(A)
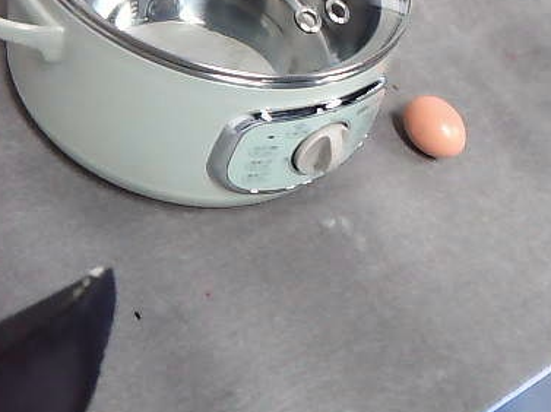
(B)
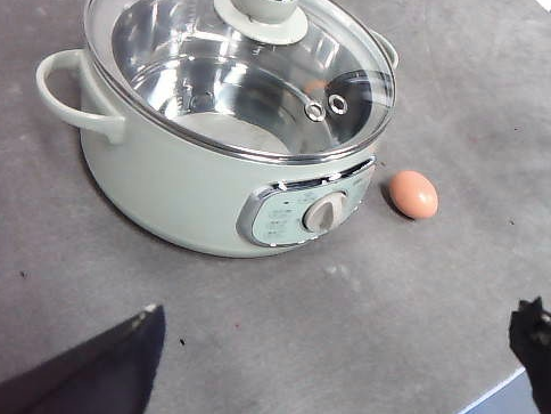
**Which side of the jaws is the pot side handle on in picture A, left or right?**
left

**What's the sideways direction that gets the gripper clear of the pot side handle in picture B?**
right

